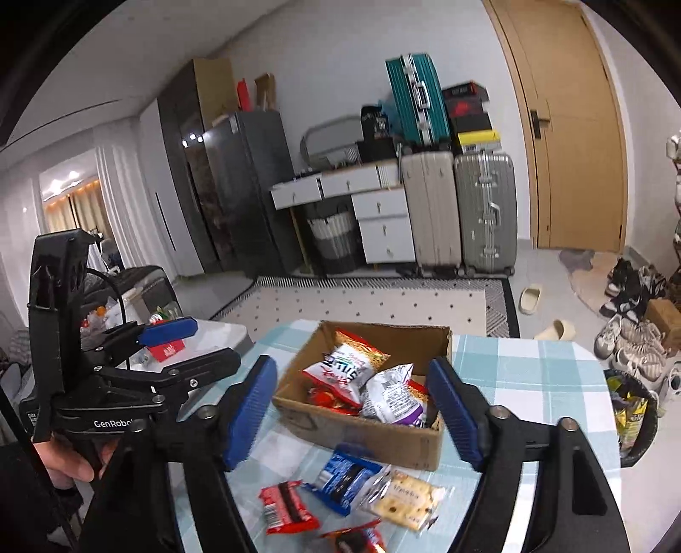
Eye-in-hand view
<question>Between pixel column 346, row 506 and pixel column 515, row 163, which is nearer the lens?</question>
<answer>Pixel column 346, row 506</answer>
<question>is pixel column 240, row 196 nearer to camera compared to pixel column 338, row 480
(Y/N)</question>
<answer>N</answer>
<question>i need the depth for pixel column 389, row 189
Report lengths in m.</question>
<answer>1.60 m</answer>
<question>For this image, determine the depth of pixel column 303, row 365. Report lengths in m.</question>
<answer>0.36 m</answer>
